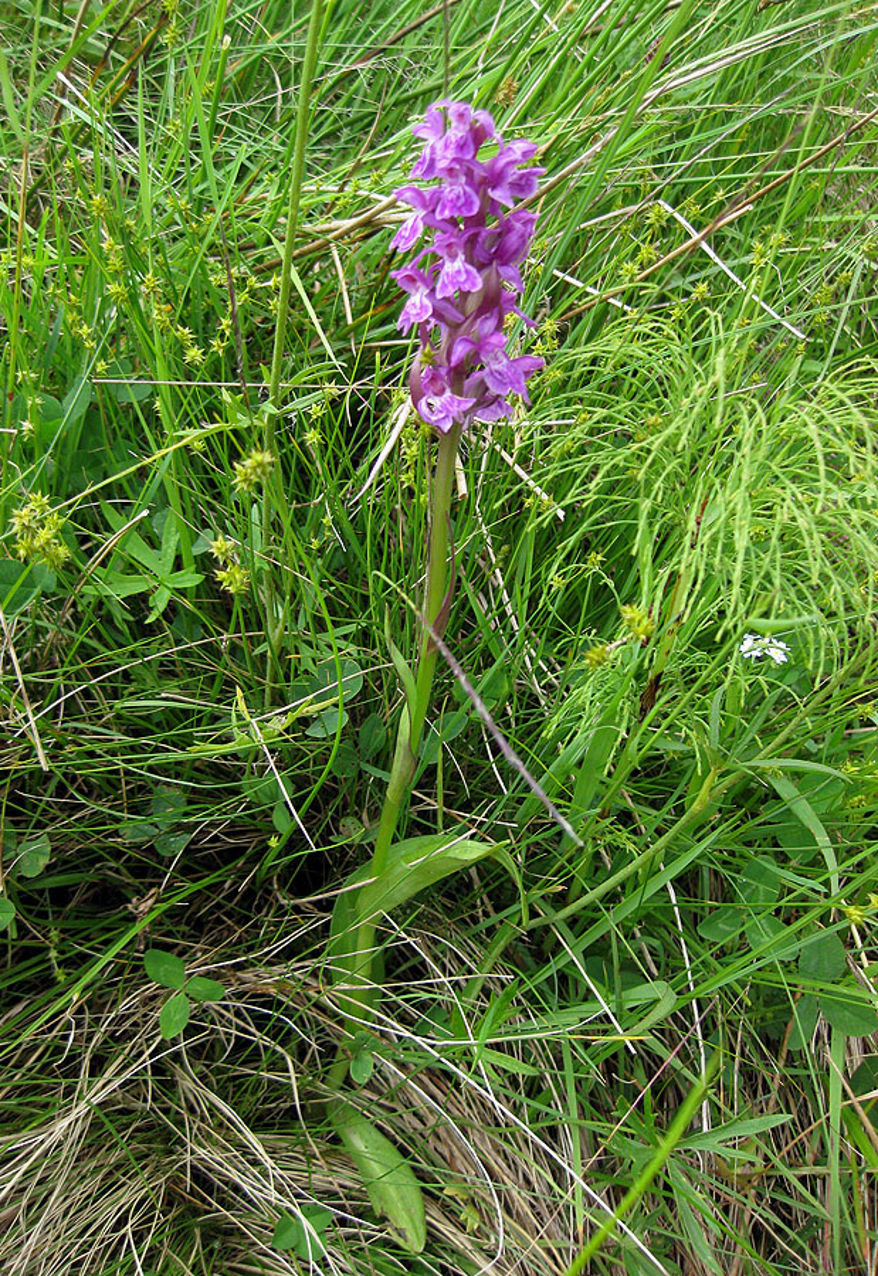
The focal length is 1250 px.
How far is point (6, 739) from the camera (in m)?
0.354
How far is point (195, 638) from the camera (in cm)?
37.8
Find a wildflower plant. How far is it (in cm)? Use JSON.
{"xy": [448, 399], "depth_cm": 28.8}
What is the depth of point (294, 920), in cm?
38.6
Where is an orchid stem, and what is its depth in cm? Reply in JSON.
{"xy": [409, 719], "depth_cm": 32.3}
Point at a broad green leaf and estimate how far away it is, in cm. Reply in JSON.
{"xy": [397, 886], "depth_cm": 33.6}
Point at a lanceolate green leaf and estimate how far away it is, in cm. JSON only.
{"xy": [383, 1174], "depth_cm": 33.8}
